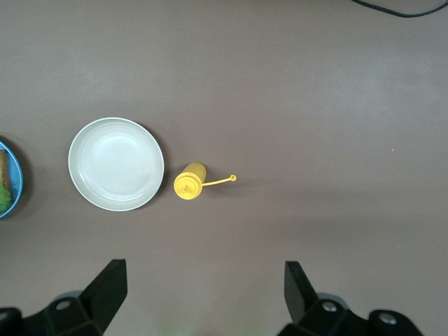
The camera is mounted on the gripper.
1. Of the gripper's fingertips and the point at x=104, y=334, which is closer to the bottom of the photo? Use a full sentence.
The point at x=104, y=334 is nearer the bottom of the photo than the gripper's fingertips.
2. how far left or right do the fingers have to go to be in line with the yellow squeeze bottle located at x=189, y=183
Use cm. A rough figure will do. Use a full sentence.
With respect to the gripper tips, the lateral displacement of the yellow squeeze bottle located at x=189, y=183 is 5 cm to the left.
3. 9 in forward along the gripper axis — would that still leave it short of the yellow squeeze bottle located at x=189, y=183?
yes
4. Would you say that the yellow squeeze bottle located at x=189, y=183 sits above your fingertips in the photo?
Yes.
